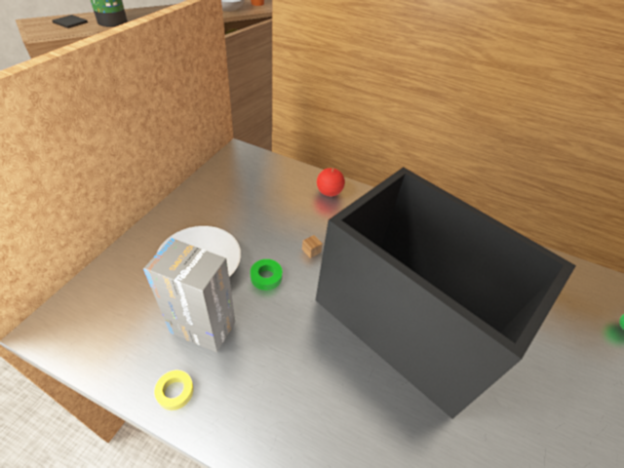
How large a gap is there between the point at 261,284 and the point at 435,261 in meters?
0.331

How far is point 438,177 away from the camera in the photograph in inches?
45.20

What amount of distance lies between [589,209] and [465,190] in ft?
1.051

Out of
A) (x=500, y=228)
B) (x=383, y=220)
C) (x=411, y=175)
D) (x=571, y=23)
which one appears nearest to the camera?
(x=500, y=228)

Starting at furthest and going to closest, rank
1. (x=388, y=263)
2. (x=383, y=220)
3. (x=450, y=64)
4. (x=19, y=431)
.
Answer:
(x=19, y=431), (x=450, y=64), (x=383, y=220), (x=388, y=263)

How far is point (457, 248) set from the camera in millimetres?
646

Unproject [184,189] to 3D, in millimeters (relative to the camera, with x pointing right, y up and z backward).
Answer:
(-307, 107, -894)

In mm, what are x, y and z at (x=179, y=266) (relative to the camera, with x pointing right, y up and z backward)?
(-184, -45, -515)

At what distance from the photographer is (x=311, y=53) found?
1058mm

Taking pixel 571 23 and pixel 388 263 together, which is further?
pixel 571 23

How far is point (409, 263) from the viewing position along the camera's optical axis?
29.63 inches

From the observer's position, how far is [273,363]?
0.622 meters

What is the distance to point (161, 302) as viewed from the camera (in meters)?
0.567

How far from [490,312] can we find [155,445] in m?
0.977

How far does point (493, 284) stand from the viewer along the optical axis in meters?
0.630

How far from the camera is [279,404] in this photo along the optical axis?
57.8cm

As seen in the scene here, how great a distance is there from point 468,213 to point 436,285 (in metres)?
0.189

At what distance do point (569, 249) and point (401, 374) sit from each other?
82.0 cm

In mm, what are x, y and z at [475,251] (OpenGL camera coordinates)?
(274, -29, -623)

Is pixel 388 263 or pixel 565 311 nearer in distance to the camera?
pixel 388 263

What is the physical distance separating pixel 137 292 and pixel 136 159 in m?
0.270

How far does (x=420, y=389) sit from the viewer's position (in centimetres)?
60.6
